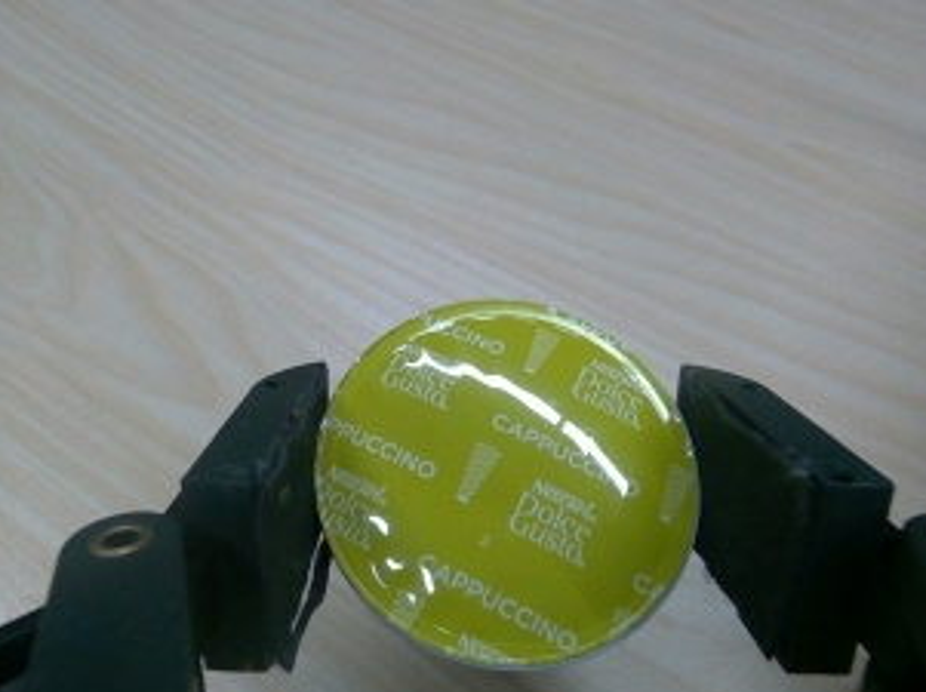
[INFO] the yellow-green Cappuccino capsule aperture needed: 4 cm
